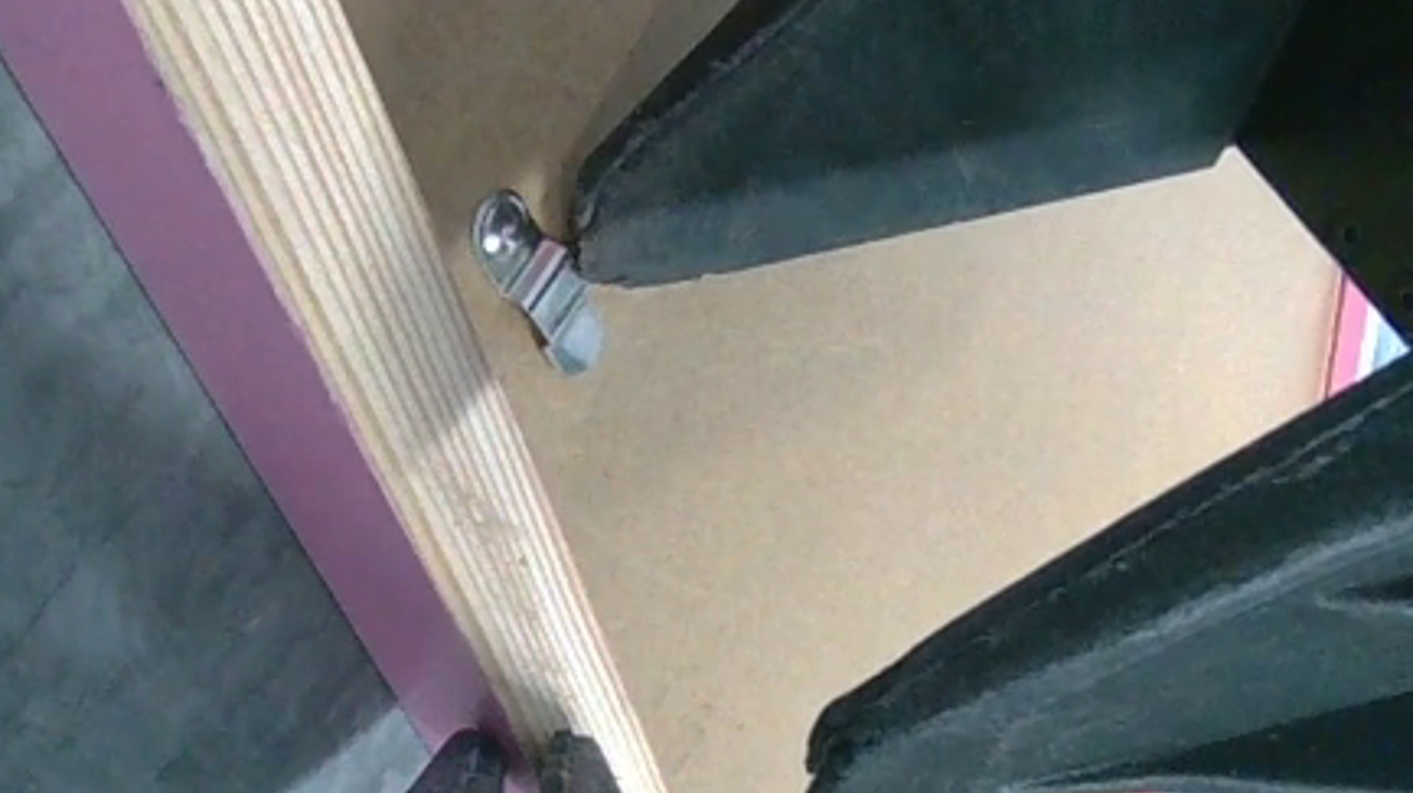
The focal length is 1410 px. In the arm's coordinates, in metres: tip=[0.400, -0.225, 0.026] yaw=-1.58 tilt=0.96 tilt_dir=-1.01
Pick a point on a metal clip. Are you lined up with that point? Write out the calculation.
Metal clip: at (520, 256)
Going straight down, the gripper lands at: (429, 711)
Gap right in the picture ≈ 0.005 m
Gap up in the picture ≈ 0.051 m
Picture right, in the arm's axes = (cos(yaw), sin(yaw)) = (cos(-1.58), sin(-1.58)) = (-0.009, -1.000)
Picture up, in the arm's axes = (-sin(yaw), cos(yaw)) = (1.000, -0.009)
Move = gap right × picture right + gap up × picture up = 0.005 × (-0.009, -1.000) + 0.051 × (1.000, -0.009) = (0.051, -0.005) m
Goal = tip + move = (0.400, -0.225) + (0.051, -0.005) = (0.451, -0.230) m
Distance to move = √(0.051² + (-0.005)²) = 0.051 m
Lined up (within 0.02 m)? 0.051 ≥ 0.02, so no
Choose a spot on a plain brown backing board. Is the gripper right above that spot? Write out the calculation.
Plain brown backing board: at (856, 425)
Going straight down, the gripper lands at: (429, 711)
Gap right in the picture ≈ 0.080 m
Gap up in the picture ≈ 0.015 m
Picture right, in the arm's axes = (cos(yaw), sin(yaw)) = (cos(-1.58), sin(-1.58)) = (-0.009, -1.000)
Picture up, in the arm's axes = (-sin(yaw), cos(yaw)) = (1.000, -0.009)
Move = gap right × picture right + gap up × picture up = 0.080 × (-0.009, -1.000) + 0.015 × (1.000, -0.009) = (0.014, -0.080) m
Goal = tip + move = (0.400, -0.225) + (0.014, -0.080) = (0.414, -0.305) m
Distance to move = √(0.014² + (-0.080)²) = 0.081 m
Lined up (within 0.02 m)? 0.081 ≥ 0.02, so no
